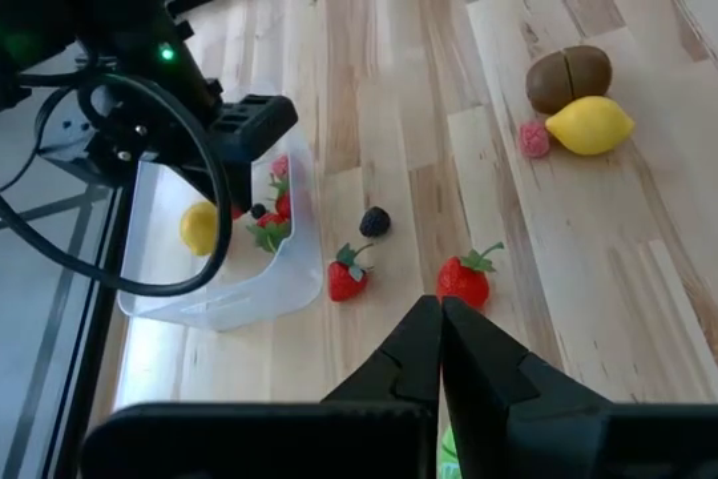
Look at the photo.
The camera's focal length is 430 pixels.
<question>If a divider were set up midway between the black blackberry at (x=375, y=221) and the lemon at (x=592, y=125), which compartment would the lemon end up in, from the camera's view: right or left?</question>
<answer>Right.</answer>
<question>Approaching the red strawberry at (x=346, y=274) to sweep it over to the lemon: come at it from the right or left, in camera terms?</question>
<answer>Left.</answer>
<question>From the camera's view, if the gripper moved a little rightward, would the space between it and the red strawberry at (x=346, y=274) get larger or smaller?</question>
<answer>Larger.</answer>
